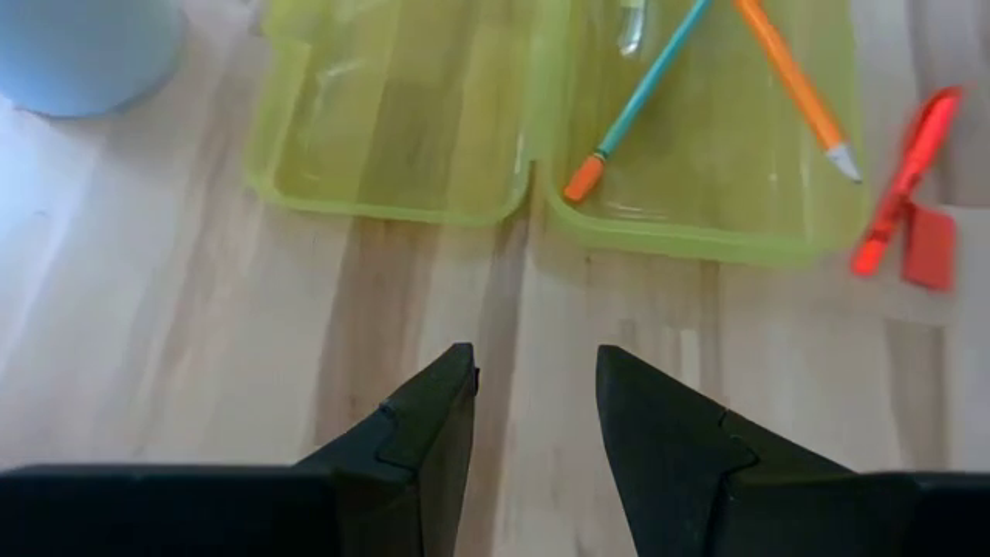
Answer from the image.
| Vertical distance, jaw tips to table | 12.1cm |
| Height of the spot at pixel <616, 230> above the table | 2.8cm |
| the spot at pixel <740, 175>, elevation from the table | 0.0cm |
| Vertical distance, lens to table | 23.0cm |
